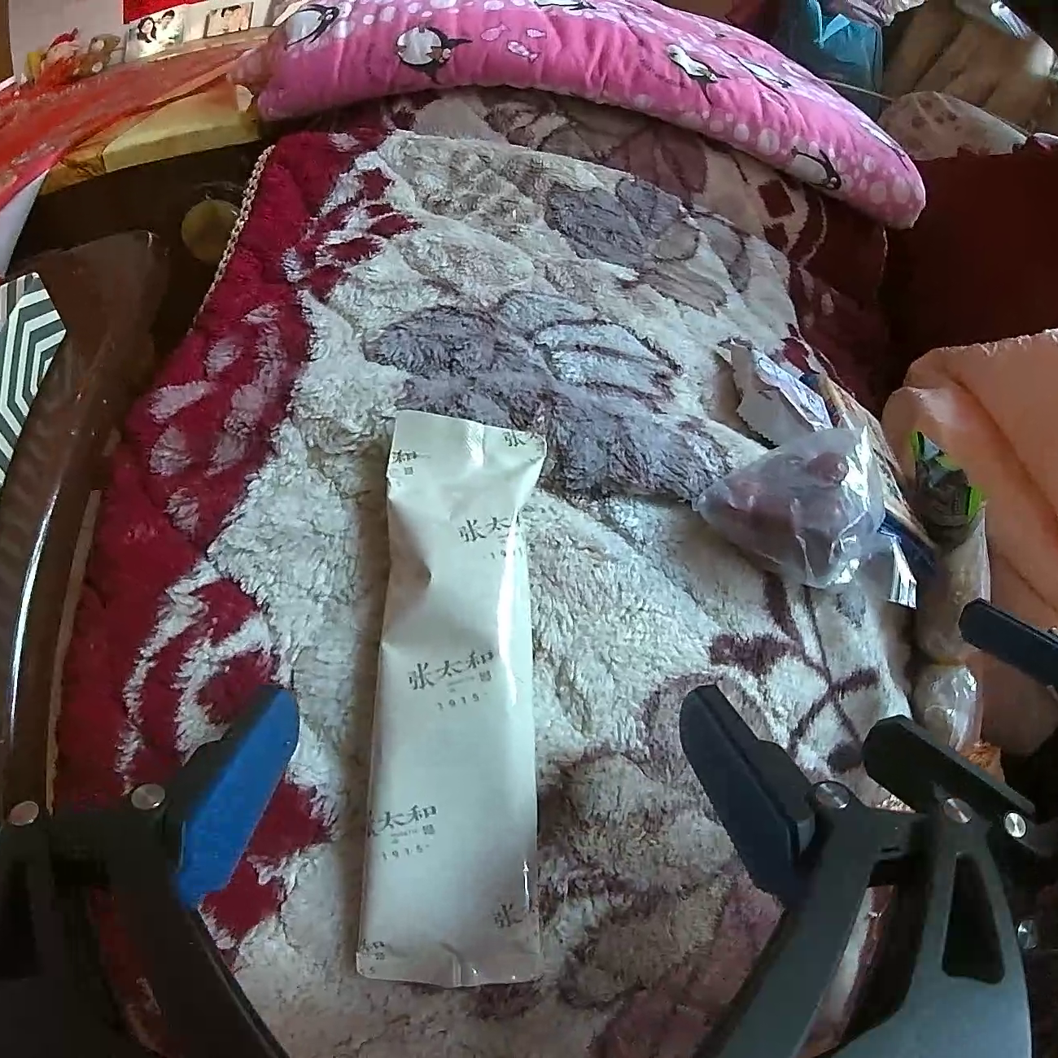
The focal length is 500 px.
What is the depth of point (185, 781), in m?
0.07
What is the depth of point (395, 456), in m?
0.15
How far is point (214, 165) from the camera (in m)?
0.30
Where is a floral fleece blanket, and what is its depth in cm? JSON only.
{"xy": [539, 262], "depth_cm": 22.8}
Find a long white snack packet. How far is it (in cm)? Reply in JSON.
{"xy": [449, 905], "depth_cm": 10.7}
